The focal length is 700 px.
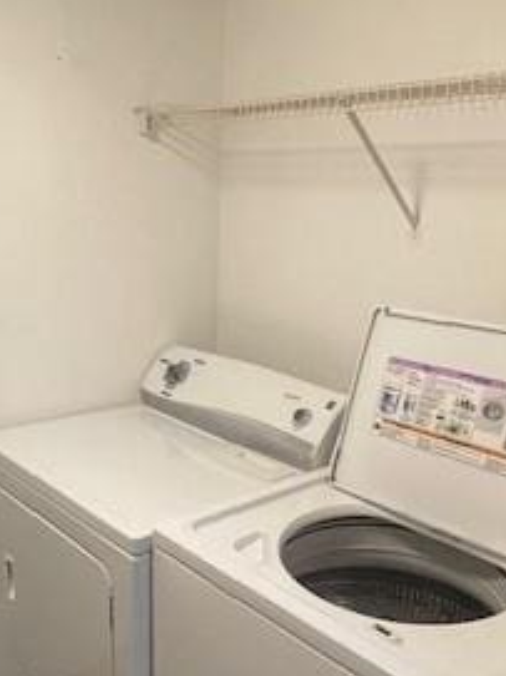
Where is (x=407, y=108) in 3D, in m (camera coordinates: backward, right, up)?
(-1.97, 0.41, 0.60)

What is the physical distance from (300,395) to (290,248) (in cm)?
59

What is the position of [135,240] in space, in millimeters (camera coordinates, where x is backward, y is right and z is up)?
(-2346, -391, 306)

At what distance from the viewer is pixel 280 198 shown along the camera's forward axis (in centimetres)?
236

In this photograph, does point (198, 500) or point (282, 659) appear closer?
point (282, 659)

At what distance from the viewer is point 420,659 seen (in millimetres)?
1047

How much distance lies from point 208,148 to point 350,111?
75 centimetres

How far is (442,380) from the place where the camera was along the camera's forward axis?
164cm

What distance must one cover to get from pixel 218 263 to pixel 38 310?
2.39ft

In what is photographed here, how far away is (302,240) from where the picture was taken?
2.30m

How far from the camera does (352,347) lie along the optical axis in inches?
86.3

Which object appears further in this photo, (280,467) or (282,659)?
(280,467)

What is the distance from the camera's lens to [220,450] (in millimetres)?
2019

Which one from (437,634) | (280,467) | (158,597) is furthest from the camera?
(280,467)

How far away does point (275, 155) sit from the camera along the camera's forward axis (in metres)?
2.36

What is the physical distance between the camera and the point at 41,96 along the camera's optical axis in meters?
2.07

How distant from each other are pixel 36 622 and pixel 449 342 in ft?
4.35

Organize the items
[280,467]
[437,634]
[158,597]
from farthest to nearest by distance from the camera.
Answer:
[280,467], [158,597], [437,634]

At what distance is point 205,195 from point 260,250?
287 millimetres

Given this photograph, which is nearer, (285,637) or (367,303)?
(285,637)

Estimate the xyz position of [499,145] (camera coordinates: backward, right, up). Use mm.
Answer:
(-1813, 610, 462)

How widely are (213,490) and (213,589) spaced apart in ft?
1.41

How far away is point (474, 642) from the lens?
1.11 meters
